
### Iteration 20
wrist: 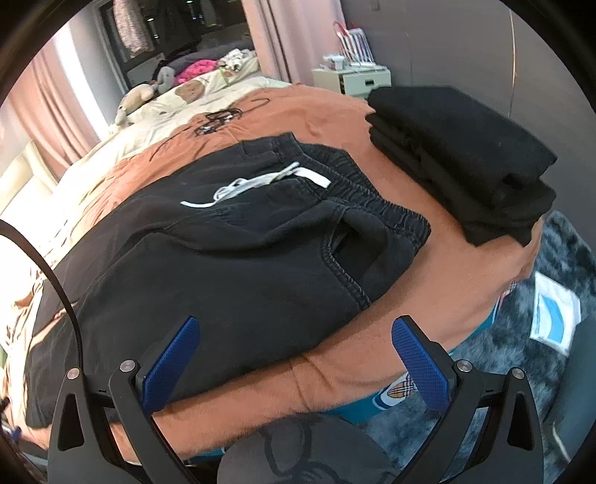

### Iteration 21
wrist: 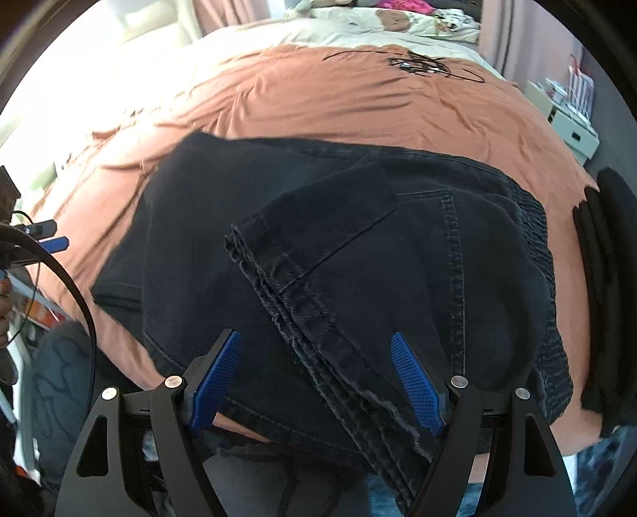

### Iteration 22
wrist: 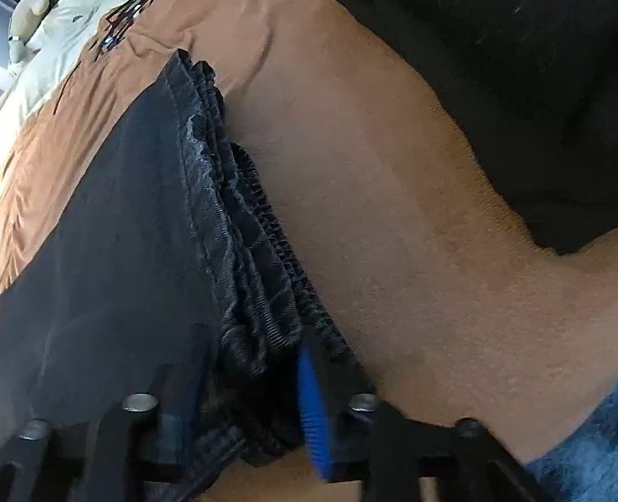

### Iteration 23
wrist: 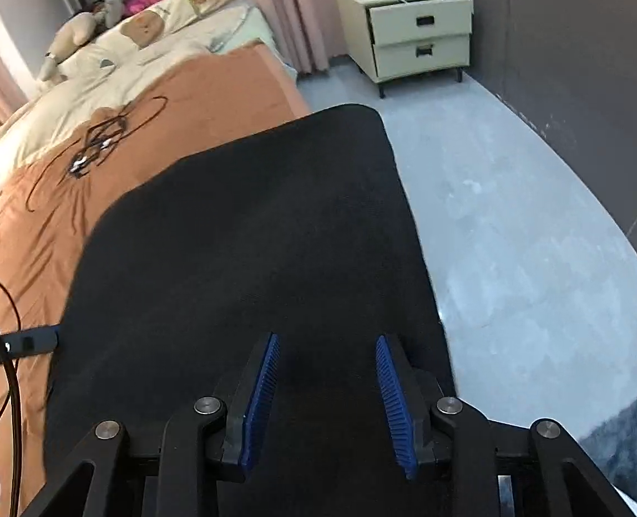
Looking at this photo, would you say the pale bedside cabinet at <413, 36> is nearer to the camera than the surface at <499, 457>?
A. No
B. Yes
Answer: A
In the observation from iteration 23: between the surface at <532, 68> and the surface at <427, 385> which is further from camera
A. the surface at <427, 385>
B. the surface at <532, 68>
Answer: B
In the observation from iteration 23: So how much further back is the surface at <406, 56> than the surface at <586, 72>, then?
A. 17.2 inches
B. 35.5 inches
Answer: A
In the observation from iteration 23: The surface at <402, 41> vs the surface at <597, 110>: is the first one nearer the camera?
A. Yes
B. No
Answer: B
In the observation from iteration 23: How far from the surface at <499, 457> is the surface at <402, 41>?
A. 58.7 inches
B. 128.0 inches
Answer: A
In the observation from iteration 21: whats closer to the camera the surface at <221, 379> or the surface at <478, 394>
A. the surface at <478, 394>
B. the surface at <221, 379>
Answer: A
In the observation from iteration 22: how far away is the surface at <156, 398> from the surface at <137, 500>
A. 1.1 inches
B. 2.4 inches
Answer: A
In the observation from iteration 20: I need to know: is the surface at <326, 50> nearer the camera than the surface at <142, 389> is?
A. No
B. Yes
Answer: A
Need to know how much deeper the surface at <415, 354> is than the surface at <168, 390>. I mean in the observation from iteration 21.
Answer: 1.0 inches.
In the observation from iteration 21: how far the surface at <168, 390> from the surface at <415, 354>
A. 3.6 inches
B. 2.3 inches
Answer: A
